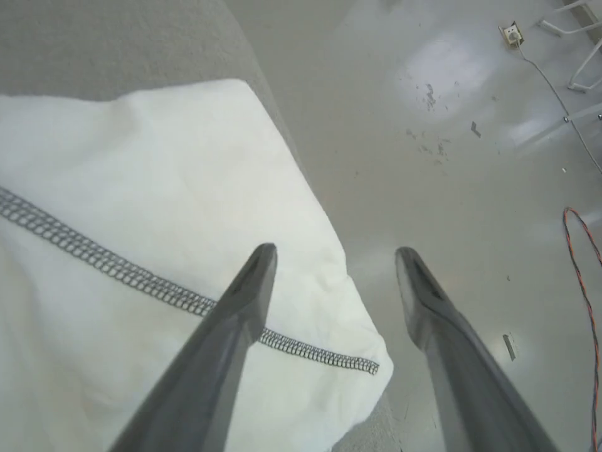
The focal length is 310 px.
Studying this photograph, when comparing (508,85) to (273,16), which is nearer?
(273,16)

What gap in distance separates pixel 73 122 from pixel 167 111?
49 millimetres

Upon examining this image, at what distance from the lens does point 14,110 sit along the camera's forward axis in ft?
0.49

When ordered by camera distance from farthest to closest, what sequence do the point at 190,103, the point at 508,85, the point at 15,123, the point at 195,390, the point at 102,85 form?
the point at 508,85 > the point at 190,103 > the point at 102,85 > the point at 15,123 > the point at 195,390

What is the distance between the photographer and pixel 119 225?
0.553 ft

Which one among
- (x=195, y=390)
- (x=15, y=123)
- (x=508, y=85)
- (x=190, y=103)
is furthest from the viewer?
(x=508, y=85)

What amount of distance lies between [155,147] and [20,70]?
6.9 centimetres

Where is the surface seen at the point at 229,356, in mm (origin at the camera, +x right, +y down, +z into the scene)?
(-17, 31, 75)

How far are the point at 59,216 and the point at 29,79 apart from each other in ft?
0.23

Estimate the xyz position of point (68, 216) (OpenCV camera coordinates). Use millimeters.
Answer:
(-114, -4, 157)

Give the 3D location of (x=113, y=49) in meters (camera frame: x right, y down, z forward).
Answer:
(-0.109, -0.103, 0.183)

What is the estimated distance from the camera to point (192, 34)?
0.22 m

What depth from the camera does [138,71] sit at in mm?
189

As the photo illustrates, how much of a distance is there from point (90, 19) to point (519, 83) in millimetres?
1792

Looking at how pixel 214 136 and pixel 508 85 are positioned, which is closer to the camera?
pixel 214 136

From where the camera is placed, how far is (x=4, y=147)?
0.14 metres

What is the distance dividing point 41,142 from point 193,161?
7.4 centimetres

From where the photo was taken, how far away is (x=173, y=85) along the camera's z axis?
201 millimetres

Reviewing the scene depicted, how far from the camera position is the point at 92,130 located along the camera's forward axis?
16.6 centimetres

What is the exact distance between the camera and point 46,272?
14.8 cm

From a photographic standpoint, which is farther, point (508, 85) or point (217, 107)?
point (508, 85)

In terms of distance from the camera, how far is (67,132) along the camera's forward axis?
0.16 metres

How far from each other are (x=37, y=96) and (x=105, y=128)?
3.1 centimetres
